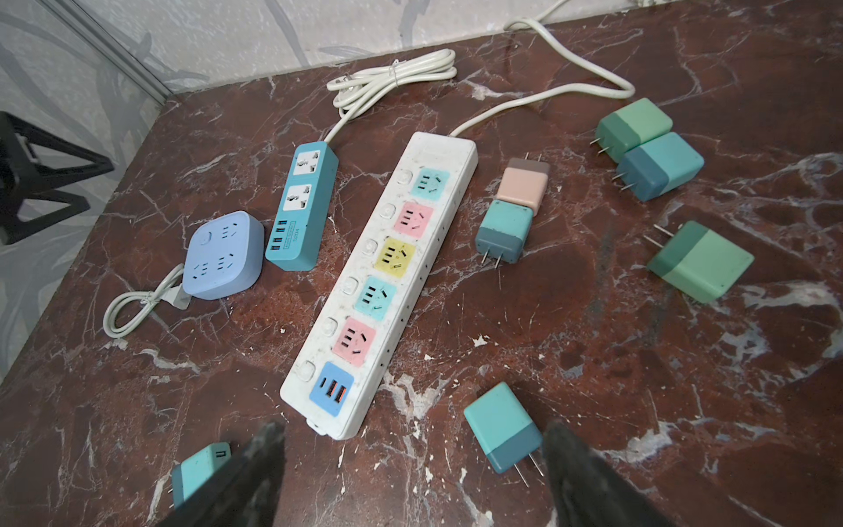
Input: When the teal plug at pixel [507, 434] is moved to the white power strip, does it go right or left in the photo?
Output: Left.
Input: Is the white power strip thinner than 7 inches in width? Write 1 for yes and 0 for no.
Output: 1
